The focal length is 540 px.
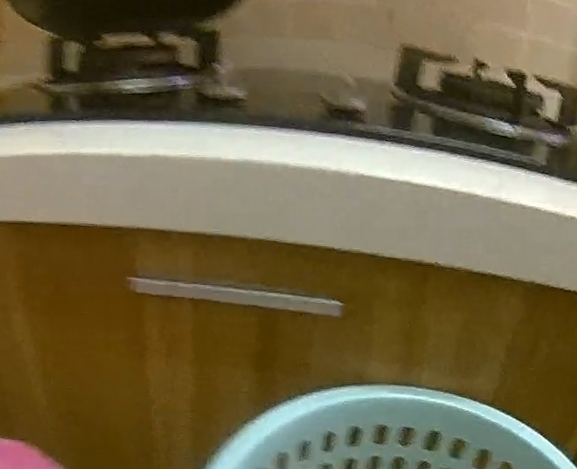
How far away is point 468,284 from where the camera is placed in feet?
1.115

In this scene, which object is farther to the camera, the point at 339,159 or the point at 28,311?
the point at 28,311

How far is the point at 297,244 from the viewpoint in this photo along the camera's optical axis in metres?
0.342

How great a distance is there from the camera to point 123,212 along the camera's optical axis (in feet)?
1.091

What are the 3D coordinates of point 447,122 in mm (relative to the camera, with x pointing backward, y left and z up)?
(-489, -148, 112)

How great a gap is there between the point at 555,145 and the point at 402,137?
0.665ft

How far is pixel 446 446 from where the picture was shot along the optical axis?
1.205 feet

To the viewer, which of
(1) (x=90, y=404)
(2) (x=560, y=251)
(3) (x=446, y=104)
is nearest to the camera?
(2) (x=560, y=251)

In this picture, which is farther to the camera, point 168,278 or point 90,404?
point 90,404

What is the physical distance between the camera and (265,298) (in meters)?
0.351

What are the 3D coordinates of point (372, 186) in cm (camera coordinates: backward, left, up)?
(-30.6, -4.7, 2.8)

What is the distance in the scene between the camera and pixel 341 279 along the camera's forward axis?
0.350 meters

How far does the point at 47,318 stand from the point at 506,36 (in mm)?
783

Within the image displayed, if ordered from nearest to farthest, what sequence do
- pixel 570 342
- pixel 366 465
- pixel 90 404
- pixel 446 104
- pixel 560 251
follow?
1. pixel 560 251
2. pixel 570 342
3. pixel 366 465
4. pixel 90 404
5. pixel 446 104

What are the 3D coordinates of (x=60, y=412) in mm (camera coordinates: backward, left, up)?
(-433, 208, -152)

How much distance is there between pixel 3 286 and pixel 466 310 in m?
0.350

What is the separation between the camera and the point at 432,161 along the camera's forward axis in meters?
0.348

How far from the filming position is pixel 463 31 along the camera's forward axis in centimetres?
80.1

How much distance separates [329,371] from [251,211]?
0.456 feet

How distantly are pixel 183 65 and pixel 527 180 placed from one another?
42.8cm

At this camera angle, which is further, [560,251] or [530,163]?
[530,163]

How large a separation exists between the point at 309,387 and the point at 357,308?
7.9 centimetres

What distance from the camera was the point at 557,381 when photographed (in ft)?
1.177
